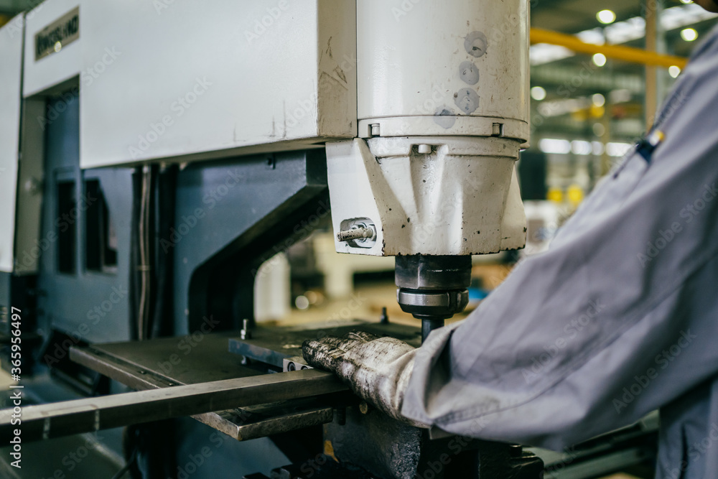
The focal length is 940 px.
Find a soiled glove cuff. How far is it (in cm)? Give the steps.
Location: (367, 367)
Edge pixels: (305, 341), (423, 424)
Apparent size = √((423 - 305)² + (424 - 341)²) = 144 px
True size ≈ 18.0 cm
Depth = focal length · true size / apparent size = 940 · 18.0 / 144 = 117.5 cm
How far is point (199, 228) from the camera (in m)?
1.626
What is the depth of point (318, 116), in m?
1.211
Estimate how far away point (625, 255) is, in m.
0.974
